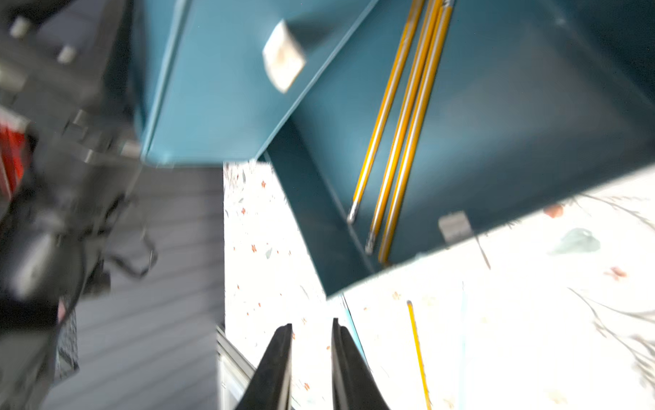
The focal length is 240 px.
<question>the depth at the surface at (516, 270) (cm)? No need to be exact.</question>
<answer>21 centimeters</answer>
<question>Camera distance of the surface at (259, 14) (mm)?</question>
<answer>96 millimeters</answer>
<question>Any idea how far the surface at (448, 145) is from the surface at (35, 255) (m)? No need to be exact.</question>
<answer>0.29 meters</answer>
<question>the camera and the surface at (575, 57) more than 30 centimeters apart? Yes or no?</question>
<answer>no</answer>
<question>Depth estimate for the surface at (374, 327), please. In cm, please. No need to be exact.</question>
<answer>31 centimeters</answer>
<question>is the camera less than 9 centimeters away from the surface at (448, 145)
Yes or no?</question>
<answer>no</answer>
